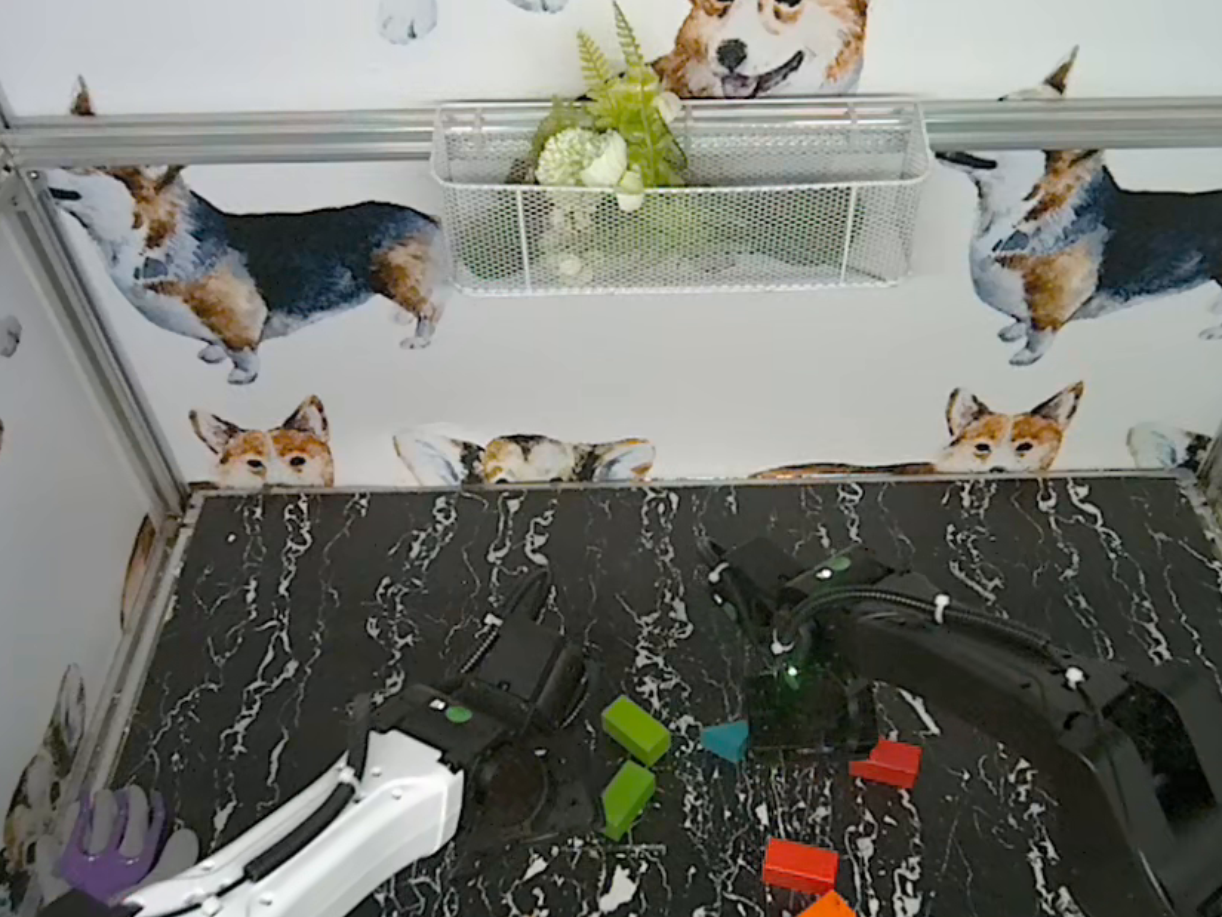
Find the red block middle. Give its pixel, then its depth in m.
(791, 867), 0.923 m
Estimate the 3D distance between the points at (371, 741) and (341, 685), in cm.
50.4
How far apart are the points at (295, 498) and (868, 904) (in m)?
0.76
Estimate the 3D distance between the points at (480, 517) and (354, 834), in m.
0.71
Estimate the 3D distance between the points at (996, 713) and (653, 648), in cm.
52.7
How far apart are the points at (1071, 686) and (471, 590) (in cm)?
70.0
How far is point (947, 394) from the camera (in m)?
1.21
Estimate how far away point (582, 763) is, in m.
0.80
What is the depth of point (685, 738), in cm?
103.0
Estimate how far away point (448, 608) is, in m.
1.14
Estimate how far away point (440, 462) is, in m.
1.26
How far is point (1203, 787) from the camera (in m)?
0.57
